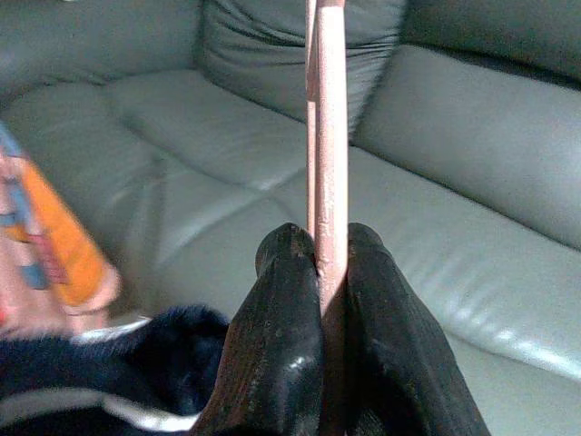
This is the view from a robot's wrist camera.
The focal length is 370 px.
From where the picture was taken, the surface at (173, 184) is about 61 cm away.
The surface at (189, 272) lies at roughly 50 cm from the camera.
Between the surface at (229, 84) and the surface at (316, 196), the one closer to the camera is the surface at (316, 196).
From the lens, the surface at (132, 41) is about 86 cm away.
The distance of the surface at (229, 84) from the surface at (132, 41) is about 24 cm.
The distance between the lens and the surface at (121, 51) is 85 cm.
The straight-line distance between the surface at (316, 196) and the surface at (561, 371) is 54 cm.
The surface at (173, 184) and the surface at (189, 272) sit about 18 cm from each other.
